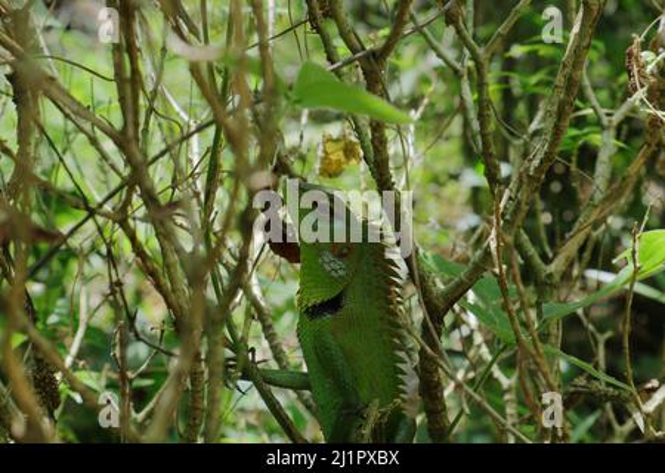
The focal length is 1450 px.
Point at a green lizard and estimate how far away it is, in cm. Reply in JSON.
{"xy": [352, 328], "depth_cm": 69.6}
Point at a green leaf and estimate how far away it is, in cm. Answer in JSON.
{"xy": [340, 96], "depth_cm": 48.8}
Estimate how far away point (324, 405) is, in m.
0.707
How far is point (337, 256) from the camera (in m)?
0.689
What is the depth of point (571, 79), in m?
0.645
